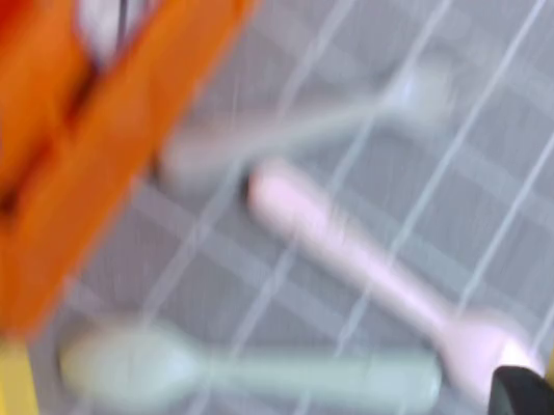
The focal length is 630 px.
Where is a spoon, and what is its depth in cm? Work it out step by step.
Position in the image: (132, 365)
Edge pixels: (60, 358), (435, 401)
Size in the image = √((435 - 60)² + (401 - 358)²) = 377 px
Real size ≈ 16.5 cm
Depth = focal length × real size / size in the image = 630 × 16.5 / 377 = 27.6 cm
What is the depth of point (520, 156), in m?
0.30
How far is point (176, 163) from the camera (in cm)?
28.4
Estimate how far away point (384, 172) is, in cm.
29.6
